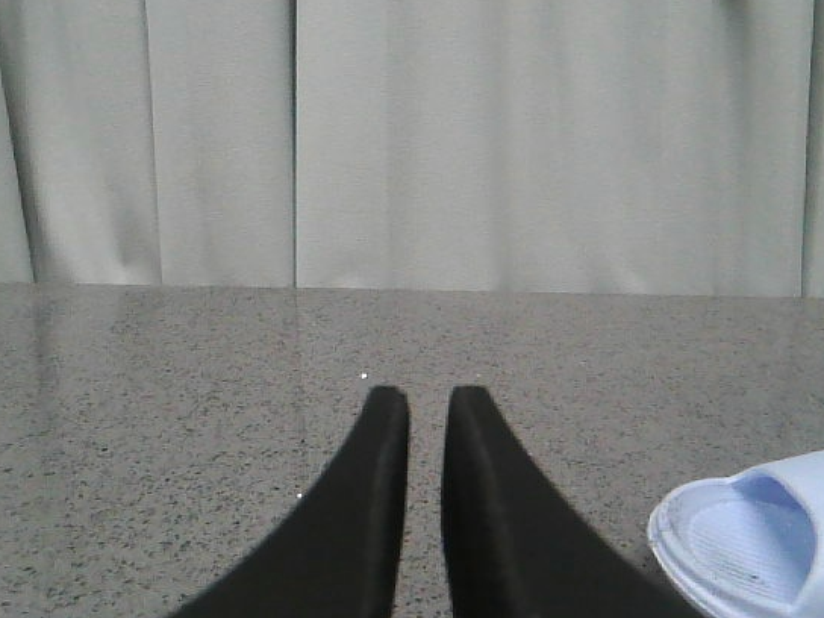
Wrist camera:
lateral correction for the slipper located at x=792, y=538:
Right
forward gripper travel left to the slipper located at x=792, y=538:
11.4 centimetres
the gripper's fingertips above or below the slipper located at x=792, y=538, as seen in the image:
Above
